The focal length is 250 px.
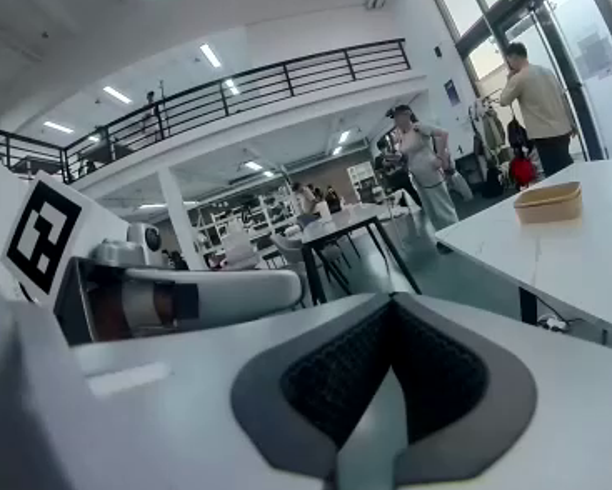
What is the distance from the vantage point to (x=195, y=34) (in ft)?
13.169

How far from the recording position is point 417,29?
3.249 meters

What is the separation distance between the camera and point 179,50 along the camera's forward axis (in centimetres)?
437.4

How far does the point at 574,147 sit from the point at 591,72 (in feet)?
3.221

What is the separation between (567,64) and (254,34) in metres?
5.346

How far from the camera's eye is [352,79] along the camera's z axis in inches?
159.28

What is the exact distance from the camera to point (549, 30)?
4.116 ft

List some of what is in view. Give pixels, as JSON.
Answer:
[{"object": "container", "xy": [549, 200]}]

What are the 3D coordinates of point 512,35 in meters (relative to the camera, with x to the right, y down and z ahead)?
(2.590, -2.721, 1.784)

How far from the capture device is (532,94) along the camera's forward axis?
118.1cm

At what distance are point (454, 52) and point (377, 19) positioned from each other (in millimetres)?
2057

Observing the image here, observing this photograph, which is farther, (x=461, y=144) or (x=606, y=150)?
(x=461, y=144)

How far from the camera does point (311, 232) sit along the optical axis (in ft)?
6.632

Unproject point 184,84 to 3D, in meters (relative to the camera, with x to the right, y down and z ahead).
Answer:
(-3.096, -3.447, 5.232)

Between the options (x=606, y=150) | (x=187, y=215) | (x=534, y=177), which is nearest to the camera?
(x=606, y=150)

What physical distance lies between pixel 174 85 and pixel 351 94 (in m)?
4.286

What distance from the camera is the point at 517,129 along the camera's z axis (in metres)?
2.187

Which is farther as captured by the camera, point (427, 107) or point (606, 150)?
point (427, 107)
